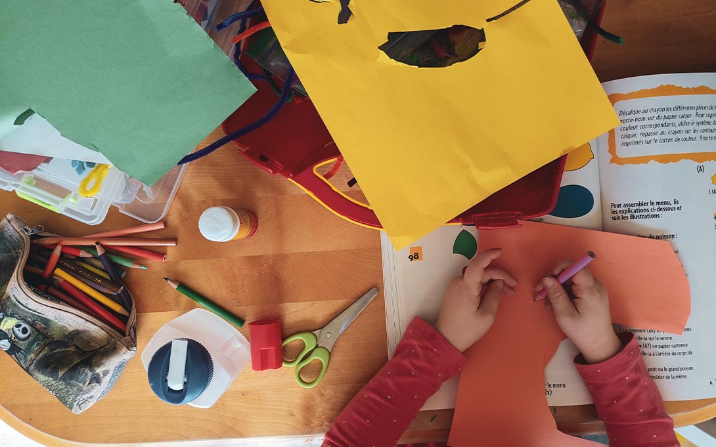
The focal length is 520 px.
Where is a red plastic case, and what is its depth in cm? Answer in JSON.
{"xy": [319, 149], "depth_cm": 50.8}
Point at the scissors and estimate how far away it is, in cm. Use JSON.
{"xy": [324, 340], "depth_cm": 53.7}
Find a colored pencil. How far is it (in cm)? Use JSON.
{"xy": [110, 241], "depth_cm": 54.7}
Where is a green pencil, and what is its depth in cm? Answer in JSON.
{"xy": [206, 302], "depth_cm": 54.3}
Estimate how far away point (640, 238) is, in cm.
52.1
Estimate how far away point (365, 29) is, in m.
0.374
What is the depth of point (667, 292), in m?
0.519
